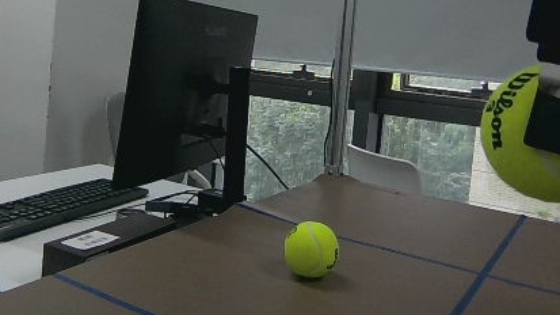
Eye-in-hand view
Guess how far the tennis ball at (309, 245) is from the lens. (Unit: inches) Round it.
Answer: 31
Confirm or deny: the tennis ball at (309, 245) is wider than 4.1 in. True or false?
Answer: False.
